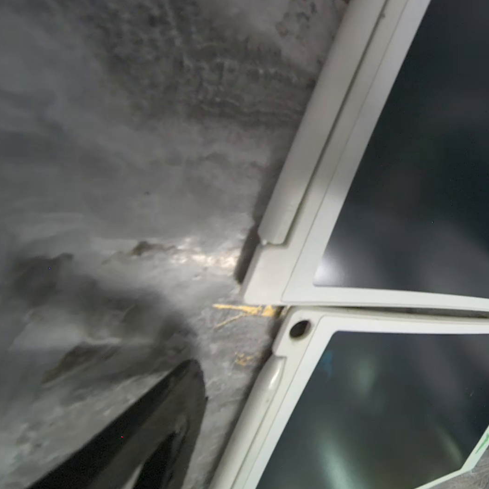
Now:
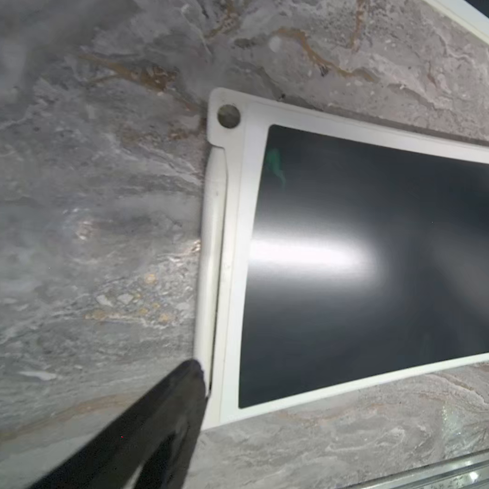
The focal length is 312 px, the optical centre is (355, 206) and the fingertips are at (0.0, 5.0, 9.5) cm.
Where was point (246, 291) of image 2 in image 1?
[281, 437]
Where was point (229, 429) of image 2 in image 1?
out of view
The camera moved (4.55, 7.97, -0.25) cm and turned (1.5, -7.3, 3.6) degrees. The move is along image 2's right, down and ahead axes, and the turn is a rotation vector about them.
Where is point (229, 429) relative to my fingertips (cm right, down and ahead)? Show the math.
Match in image 1: out of view, so can't triangulate
Estimated depth ≈ 17.6 cm
Right of the camera ≈ -7.1 cm
Down from the camera ≈ 11.9 cm
From the fingertips = (right, down, depth) - fingertips = (-7.1, 11.9, 17.6) - (0.0, 5.0, 9.5) = (-7.1, 6.9, 8.1) cm
Between the fingers? no
